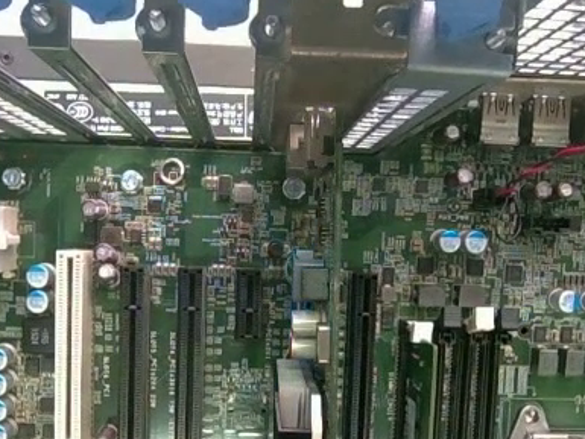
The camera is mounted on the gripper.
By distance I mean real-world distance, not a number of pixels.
Question: Tell me how far it is between the spot at (x=488, y=169) and the spot at (x=190, y=151). Answer in a sentence.
Answer: The spot at (x=488, y=169) and the spot at (x=190, y=151) sit about 10.8 centimetres from each other.

Question: I want to know how far the spot at (x=488, y=169) is from the camera. Answer in a sentence.
Answer: Along the camera's viewing axis, the spot at (x=488, y=169) is 22.1 centimetres out.

Question: What distance separates the spot at (x=269, y=149) from the spot at (x=547, y=325)? Answer in a sentence.
Answer: The real-world distance between the spot at (x=269, y=149) and the spot at (x=547, y=325) is approximately 12.2 centimetres.

Question: What depth would a depth sensor at the camera report for the spot at (x=269, y=149)? Answer in a sentence.
Answer: The depth of the spot at (x=269, y=149) is 21.8 centimetres.

